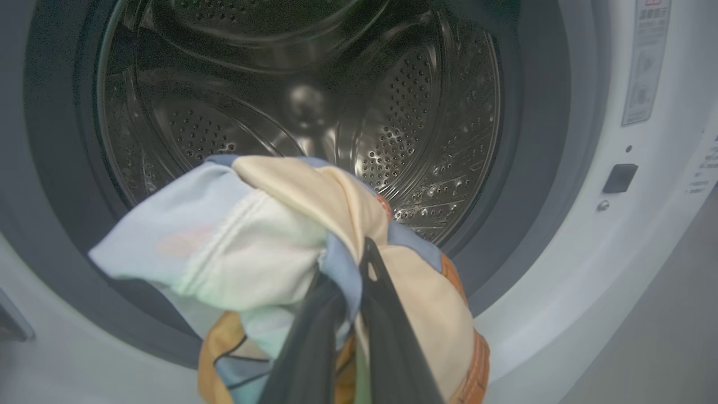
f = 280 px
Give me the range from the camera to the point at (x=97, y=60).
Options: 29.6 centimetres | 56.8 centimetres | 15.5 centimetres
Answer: 15.5 centimetres
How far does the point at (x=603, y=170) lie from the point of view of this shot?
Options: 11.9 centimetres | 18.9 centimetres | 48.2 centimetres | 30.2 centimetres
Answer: 18.9 centimetres
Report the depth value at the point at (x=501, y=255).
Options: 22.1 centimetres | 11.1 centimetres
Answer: 22.1 centimetres
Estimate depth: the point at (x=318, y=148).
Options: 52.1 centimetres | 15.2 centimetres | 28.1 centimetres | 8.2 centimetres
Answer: 52.1 centimetres
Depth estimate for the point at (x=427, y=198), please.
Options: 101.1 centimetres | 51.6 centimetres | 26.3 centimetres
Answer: 51.6 centimetres
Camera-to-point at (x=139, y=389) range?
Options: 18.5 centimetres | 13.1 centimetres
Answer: 18.5 centimetres
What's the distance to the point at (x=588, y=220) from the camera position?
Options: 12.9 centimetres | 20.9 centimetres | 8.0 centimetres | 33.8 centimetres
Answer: 20.9 centimetres
